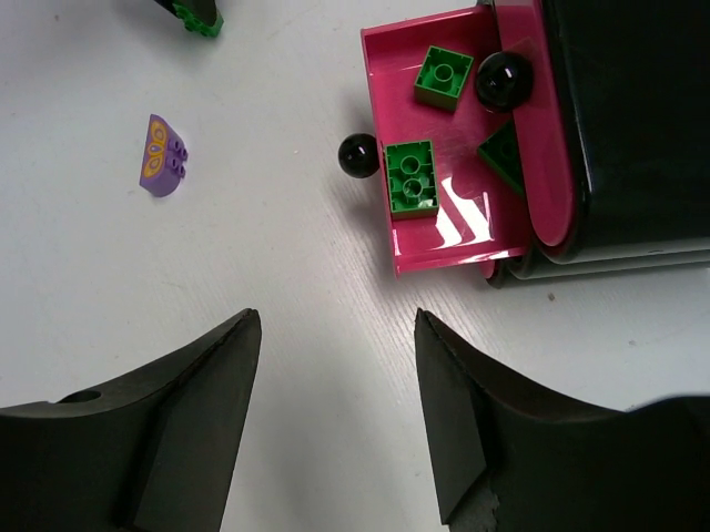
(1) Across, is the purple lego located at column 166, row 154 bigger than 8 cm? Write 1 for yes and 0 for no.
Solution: 0
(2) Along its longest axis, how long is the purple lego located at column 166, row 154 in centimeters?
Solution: 6.0
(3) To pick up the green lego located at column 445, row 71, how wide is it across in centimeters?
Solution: 3.3
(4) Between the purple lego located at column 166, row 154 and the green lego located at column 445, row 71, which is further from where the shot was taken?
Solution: purple lego
